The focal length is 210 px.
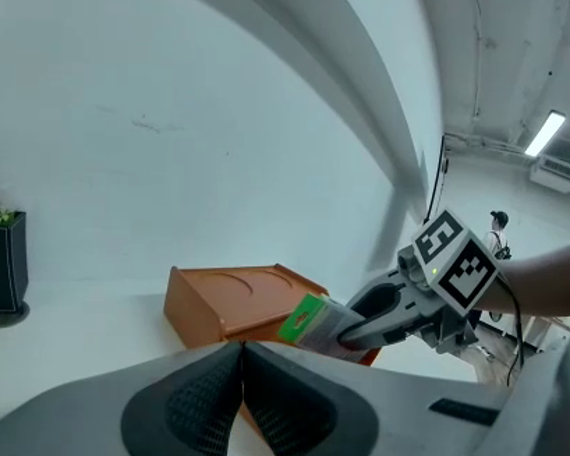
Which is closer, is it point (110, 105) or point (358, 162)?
point (110, 105)

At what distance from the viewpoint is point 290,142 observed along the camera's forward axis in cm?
61.0

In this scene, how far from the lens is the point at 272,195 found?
23.84 inches

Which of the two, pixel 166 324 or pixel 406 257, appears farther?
pixel 166 324

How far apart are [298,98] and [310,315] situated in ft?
1.990

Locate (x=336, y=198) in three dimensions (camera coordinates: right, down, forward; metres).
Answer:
(0.224, -0.127, 0.923)

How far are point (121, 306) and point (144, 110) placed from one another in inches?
13.57

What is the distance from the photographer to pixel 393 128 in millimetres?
1115

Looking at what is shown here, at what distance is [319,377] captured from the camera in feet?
0.234

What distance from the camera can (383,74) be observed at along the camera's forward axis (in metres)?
0.689

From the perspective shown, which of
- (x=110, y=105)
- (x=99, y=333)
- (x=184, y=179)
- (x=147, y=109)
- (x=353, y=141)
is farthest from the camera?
(x=353, y=141)

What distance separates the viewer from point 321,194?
815 mm

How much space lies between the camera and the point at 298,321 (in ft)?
0.809

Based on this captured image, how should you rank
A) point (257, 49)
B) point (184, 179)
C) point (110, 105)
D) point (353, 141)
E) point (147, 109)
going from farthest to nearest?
point (353, 141) > point (257, 49) > point (184, 179) > point (147, 109) > point (110, 105)

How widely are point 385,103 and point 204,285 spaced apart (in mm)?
1070

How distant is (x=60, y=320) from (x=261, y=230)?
0.507 m

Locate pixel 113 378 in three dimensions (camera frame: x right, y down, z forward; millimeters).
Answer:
(-60, 56, 50)

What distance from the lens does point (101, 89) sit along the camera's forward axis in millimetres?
228

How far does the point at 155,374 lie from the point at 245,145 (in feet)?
1.649

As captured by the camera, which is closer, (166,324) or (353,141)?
(166,324)

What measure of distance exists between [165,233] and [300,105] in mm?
534

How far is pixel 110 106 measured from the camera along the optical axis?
248 mm

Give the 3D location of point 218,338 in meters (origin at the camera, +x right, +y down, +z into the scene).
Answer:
(-0.071, 0.124, 0.208)
